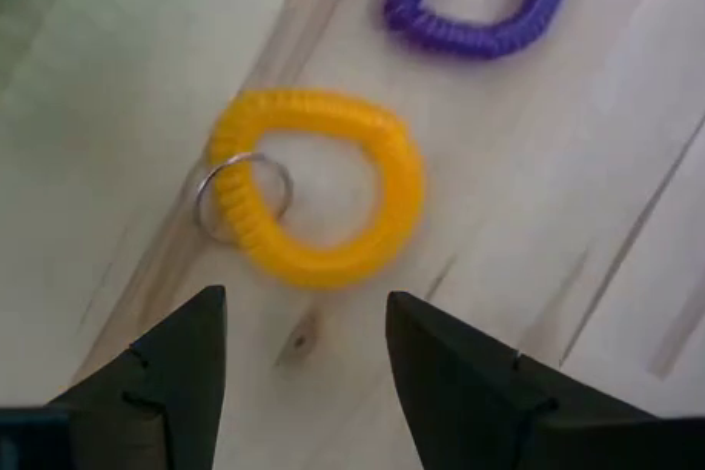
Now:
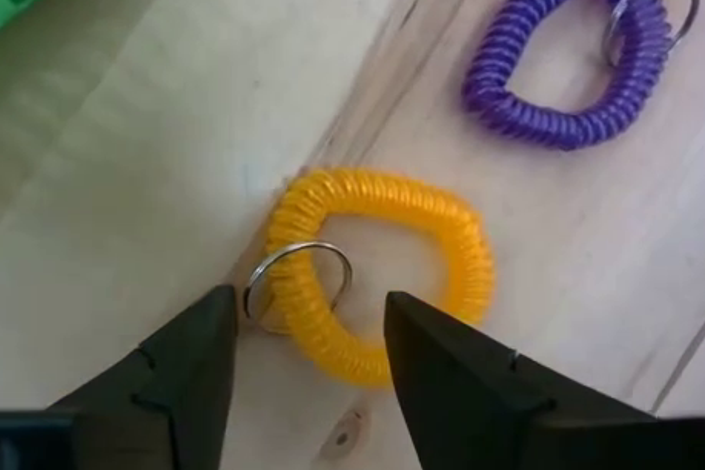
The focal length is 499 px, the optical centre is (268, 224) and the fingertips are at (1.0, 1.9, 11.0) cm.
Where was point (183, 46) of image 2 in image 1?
out of view
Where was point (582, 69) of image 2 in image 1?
out of view
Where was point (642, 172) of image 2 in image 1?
[562, 81]
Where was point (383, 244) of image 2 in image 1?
[318, 156]
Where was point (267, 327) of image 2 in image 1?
[221, 238]
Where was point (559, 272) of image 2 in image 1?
[489, 177]
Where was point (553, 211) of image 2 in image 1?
[477, 119]
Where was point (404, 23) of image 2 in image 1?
out of view
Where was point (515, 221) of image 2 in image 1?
[442, 130]
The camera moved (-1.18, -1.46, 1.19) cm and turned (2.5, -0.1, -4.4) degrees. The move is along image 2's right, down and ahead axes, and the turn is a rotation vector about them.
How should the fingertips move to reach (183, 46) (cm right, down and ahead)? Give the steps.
In image 1: out of view, so can't triangulate
Estimated depth: about 9.8 cm
Right of the camera = (x - centre x) * depth / focal length = (183 - 268) * 9.8 / 499 = -1.7 cm
Down from the camera = (y - centre y) * depth / focal length = (46 - 224) * 9.8 / 499 = -3.5 cm
Offset = (right, down, depth) - fingertips = (-1.7, -3.5, 9.8) - (1.0, 1.9, 11.0) = (-2.7, -5.4, -1.2) cm
Between the fingers? no
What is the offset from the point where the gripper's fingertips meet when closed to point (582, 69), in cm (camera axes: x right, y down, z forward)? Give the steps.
In image 1: out of view, so can't triangulate
Estimated depth: about 11.9 cm
Right of the camera = (x - centre x) * depth / focal length = (582 - 268) * 11.9 / 499 = 7.5 cm
Down from the camera = (y - centre y) * depth / focal length = (69 - 224) * 11.9 / 499 = -3.7 cm
Offset = (right, down, depth) - fingertips = (7.5, -3.7, 11.9) - (1.0, 1.9, 11.0) = (6.5, -5.6, 0.9) cm
Between the fingers? no
